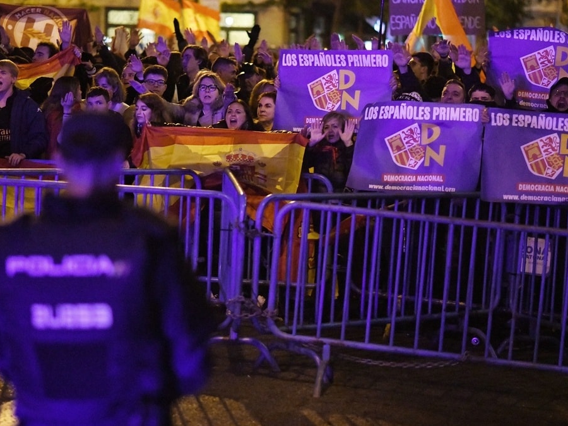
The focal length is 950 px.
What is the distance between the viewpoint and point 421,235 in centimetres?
707

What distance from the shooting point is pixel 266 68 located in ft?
42.1

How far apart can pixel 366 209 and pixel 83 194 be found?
3532mm

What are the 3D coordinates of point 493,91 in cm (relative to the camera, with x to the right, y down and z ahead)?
(193, -112, 883)

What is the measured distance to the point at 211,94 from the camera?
9.36m

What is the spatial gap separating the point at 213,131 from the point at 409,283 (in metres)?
2.08

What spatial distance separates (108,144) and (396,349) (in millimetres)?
3742

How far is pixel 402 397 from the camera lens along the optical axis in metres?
6.31

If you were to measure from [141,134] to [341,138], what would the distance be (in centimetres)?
182

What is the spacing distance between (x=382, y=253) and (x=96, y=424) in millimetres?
5014

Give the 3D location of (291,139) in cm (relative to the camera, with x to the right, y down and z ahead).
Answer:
(7, -62, 803)

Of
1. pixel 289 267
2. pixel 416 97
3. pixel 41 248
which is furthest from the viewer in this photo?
pixel 416 97

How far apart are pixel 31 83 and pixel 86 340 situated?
8.54 m

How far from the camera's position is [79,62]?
1108cm

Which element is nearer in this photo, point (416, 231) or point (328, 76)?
point (416, 231)

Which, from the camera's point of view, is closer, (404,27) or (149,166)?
(149,166)

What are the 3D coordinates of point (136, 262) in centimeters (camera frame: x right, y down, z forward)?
(-43, 14, 279)

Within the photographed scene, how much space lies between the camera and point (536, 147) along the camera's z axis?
24.6ft

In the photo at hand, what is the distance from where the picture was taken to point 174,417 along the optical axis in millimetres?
5661

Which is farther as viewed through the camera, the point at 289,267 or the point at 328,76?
the point at 328,76

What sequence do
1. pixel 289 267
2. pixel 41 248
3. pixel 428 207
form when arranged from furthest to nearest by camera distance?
pixel 428 207 → pixel 289 267 → pixel 41 248

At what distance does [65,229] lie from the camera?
2805 mm

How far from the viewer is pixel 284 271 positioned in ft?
23.4
